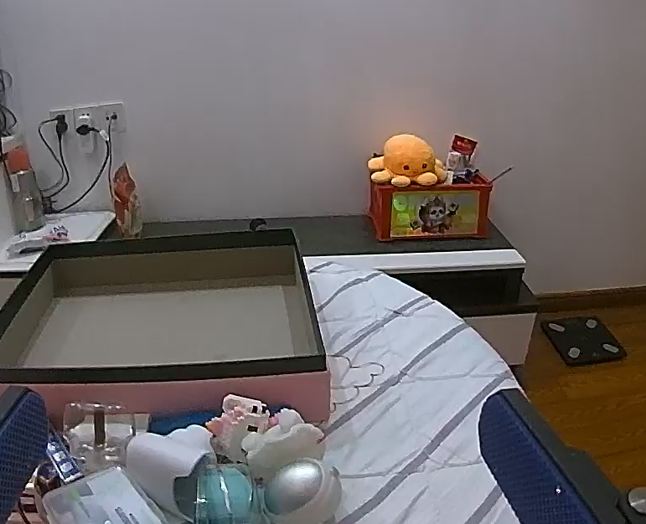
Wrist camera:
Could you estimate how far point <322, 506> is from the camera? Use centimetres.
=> That's 27.3 cm.
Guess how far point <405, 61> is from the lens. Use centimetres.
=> Roughly 143.3 cm.
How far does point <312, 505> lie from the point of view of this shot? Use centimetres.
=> Somewhere near 27.0 cm.
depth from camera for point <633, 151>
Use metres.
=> 1.592 m, roughly.
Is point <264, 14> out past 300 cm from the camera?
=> Nope.
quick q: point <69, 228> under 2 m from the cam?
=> Yep.
